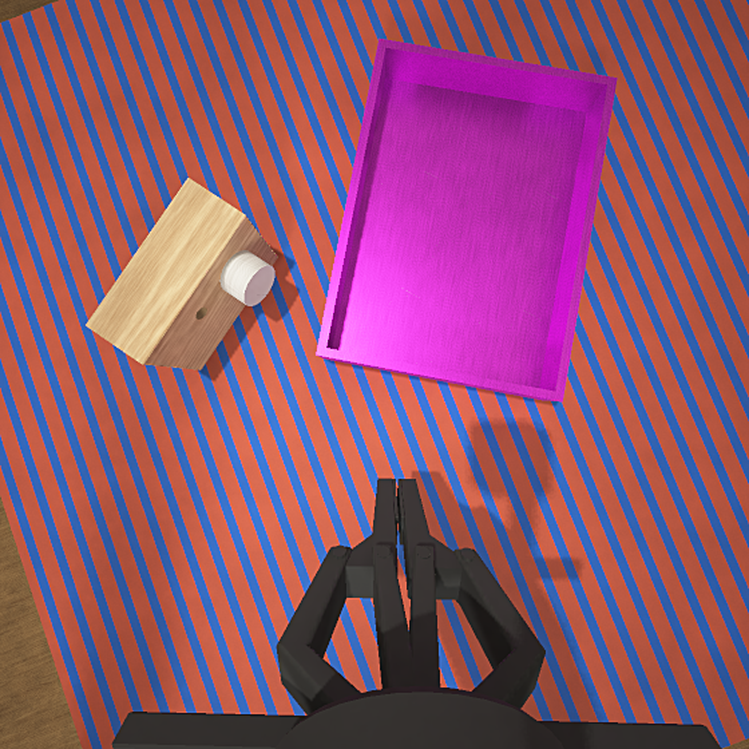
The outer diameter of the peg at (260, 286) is 2.9 centimeters.
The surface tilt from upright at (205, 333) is 0 deg.
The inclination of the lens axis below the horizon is 87 deg.
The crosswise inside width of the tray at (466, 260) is 14.6 centimeters.
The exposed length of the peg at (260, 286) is 1.7 centimeters.
